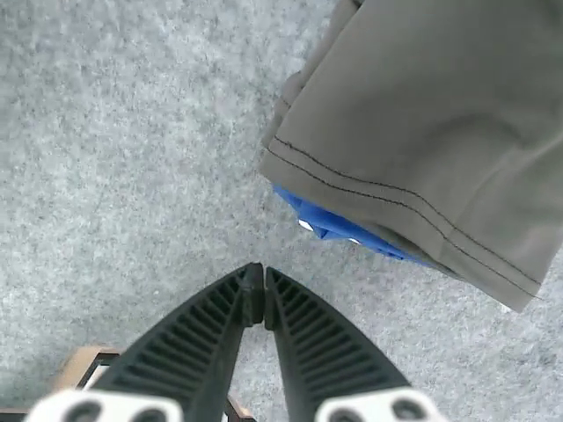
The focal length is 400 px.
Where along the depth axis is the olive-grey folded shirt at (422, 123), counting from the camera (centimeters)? 18.3
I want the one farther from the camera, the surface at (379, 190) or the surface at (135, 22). surface at (135, 22)
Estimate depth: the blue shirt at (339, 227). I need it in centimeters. 20.6
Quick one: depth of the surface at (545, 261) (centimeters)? 20.1
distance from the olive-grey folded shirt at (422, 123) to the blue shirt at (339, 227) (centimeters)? 6.5
